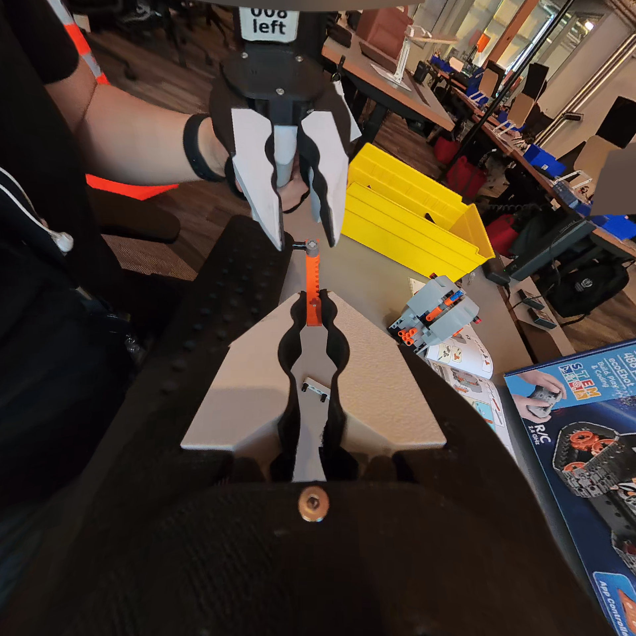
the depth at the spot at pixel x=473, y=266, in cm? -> 49.1
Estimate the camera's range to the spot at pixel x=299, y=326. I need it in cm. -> 12.2
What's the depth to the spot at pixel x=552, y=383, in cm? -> 36.6
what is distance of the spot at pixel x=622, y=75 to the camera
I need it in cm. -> 468.7
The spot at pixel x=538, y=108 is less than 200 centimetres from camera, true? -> No.
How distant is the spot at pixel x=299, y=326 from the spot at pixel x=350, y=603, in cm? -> 9.2
